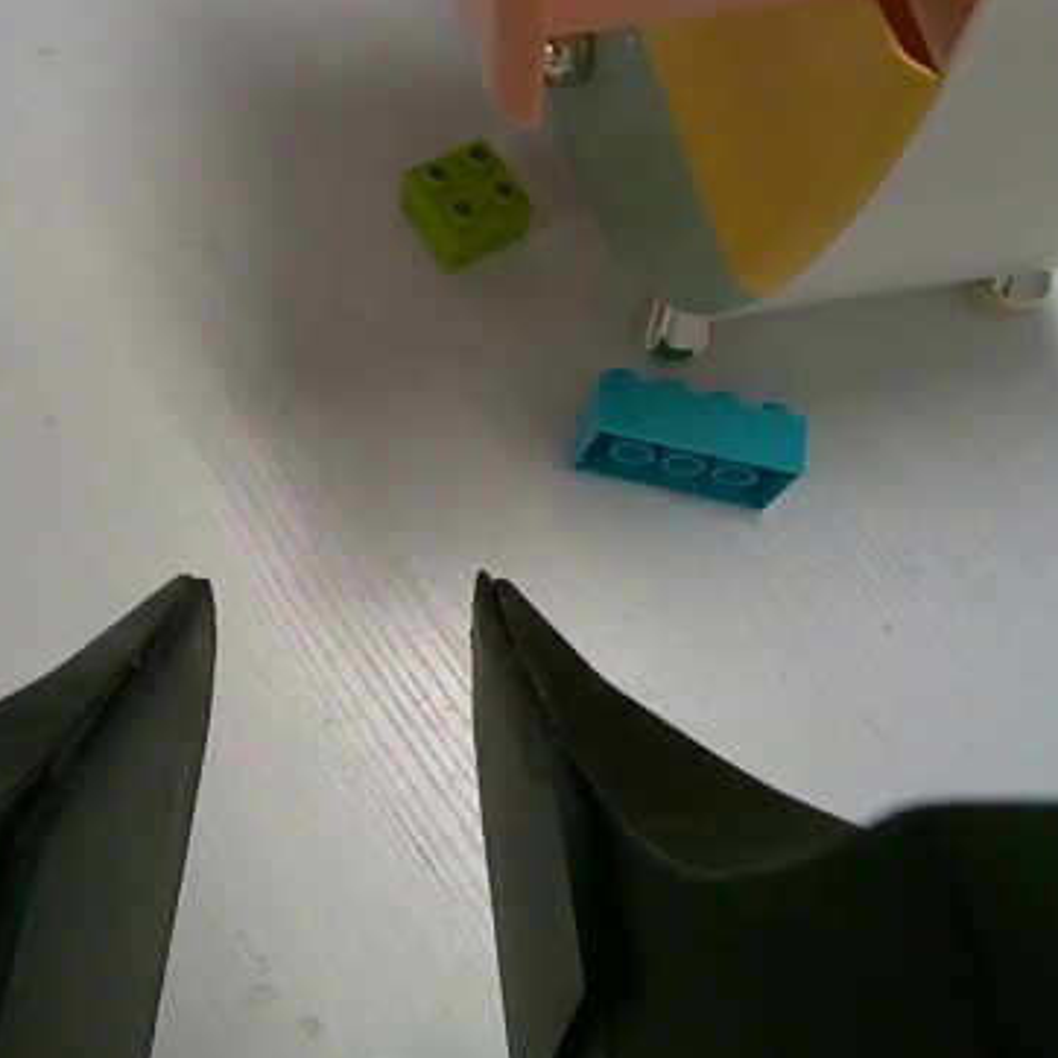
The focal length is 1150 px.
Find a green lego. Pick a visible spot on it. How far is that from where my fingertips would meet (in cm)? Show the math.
Where the fingertips would meet: pixel (340, 606), depth ≈ 14.9 cm
Green lego: pixel (463, 200), depth ≈ 37.4 cm
Ahead = object depth - fingertip depth = 37.4 - 14.9 = 22.5 cm
Right of the fingertips ≈ 3.0 cm
Down from the fingertips ≈ -10.7 cm
Straight-line distance = √(ahead² + right² + down²) = √(22.5² + 3.0² + (-10.7)²) = 25.1 cm
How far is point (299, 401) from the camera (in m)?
0.363
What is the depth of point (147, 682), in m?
0.109
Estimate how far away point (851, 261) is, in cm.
26.5
